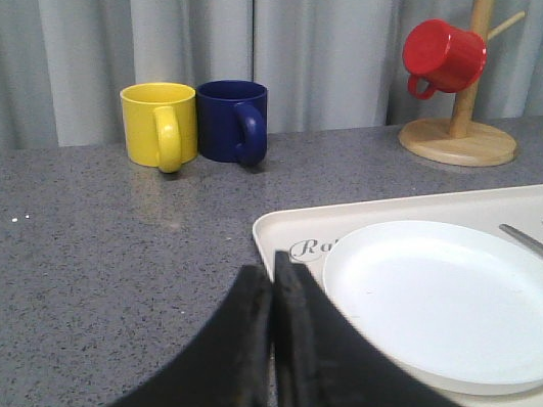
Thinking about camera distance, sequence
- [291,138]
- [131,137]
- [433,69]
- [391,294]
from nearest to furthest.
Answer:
[391,294]
[433,69]
[131,137]
[291,138]

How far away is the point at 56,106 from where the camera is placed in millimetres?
631

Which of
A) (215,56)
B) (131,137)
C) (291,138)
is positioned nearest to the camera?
(131,137)

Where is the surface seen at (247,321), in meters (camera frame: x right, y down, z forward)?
(-0.004, 0.021, 0.091)

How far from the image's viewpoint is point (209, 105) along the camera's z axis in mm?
589

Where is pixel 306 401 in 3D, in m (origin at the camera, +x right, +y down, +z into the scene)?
(0.005, 0.030, 0.079)

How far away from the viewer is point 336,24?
662 mm

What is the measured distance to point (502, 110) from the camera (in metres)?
0.787

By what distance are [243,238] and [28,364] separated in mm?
203

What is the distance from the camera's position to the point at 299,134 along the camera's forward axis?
71.0cm

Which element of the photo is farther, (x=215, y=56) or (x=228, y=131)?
(x=215, y=56)

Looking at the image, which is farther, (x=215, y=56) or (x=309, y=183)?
(x=215, y=56)

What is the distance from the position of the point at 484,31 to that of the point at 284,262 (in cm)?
58.7

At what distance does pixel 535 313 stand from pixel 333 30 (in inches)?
17.31

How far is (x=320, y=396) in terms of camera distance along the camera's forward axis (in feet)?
0.231

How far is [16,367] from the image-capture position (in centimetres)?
33.0

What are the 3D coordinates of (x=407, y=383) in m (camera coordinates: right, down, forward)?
(0.019, 0.025, 0.070)

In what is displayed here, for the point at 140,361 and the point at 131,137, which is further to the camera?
the point at 131,137

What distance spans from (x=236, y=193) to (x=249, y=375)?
0.475m

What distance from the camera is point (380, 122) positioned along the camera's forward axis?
74.3 cm

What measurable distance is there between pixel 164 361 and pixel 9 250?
20.5cm

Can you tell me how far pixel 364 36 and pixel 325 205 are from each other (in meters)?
0.279

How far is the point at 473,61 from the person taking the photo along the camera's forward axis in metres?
0.569
